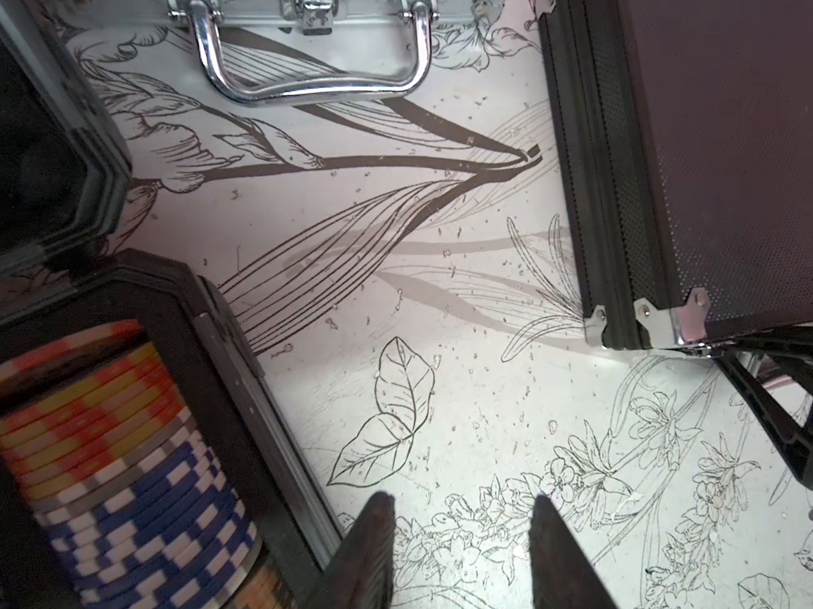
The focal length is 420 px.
For alignment with the case lid at (8, 147), the direction of travel is left.
The lateral and vertical move bringing the gripper in line with the handle at (341, 88) is 5.8 cm to the left and 7.6 cm up.
Along the gripper's pointing direction, the handle at (341, 88) lies ahead of the fingertips by 15.4 cm.
For the fingers to point right at the case lid at (8, 147), the wrist-cam view says move up.
